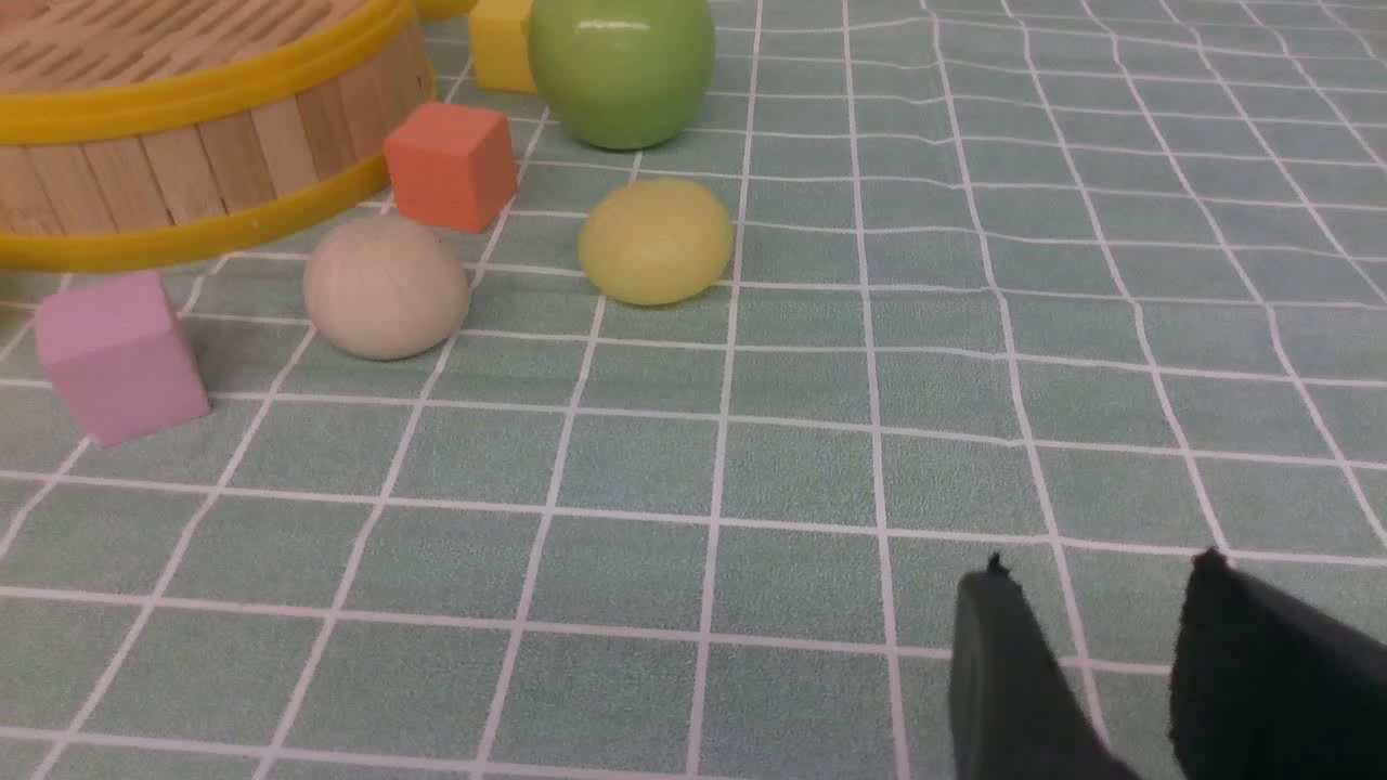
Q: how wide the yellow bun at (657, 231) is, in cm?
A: 5.3 cm
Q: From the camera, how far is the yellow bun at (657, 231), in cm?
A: 32.4 cm
